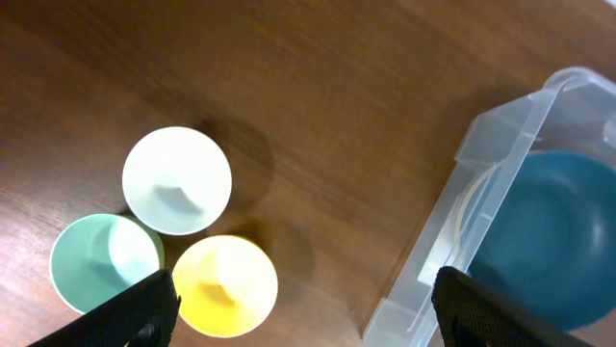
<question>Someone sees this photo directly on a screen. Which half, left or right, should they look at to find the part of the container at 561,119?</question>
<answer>right</answer>
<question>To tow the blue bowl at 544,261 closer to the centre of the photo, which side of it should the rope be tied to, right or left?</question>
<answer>left</answer>
